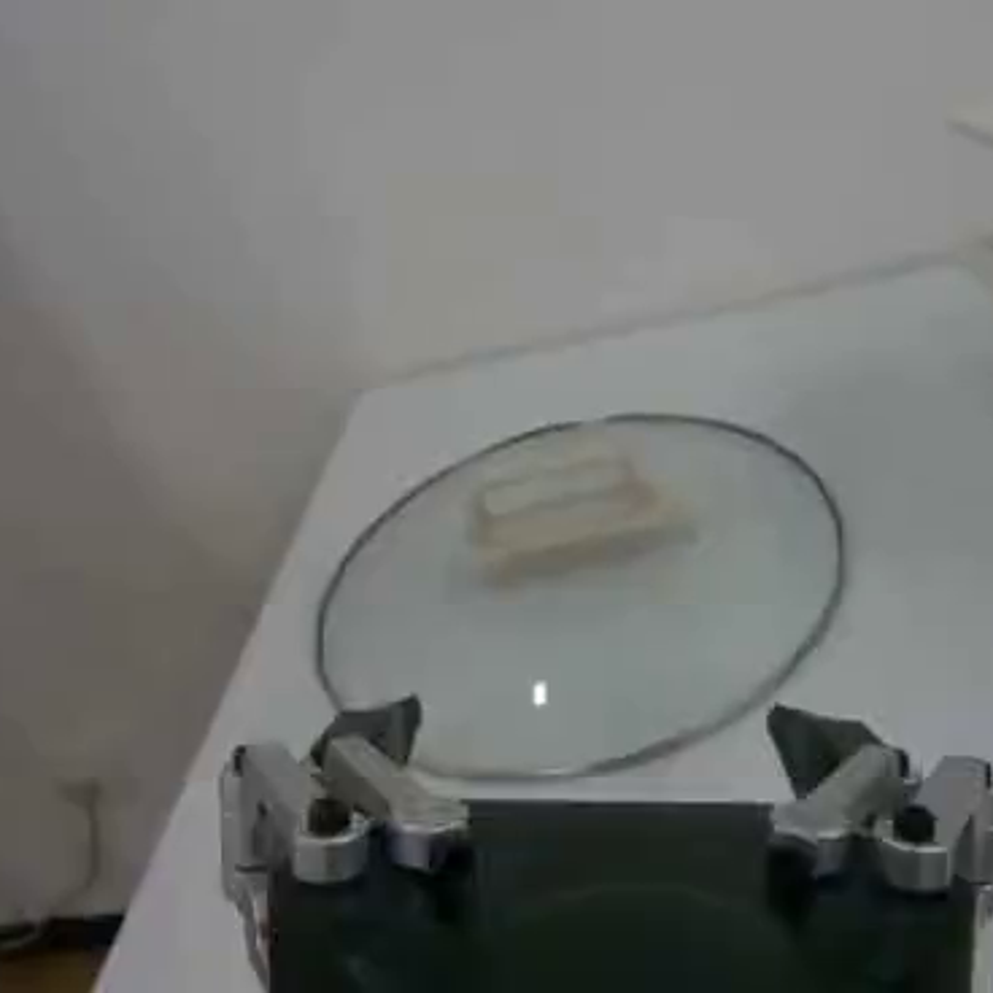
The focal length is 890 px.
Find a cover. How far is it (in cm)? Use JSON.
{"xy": [584, 584], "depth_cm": 46.6}
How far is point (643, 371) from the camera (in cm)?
64.4
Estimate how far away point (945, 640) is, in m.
0.379
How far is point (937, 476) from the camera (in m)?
0.466
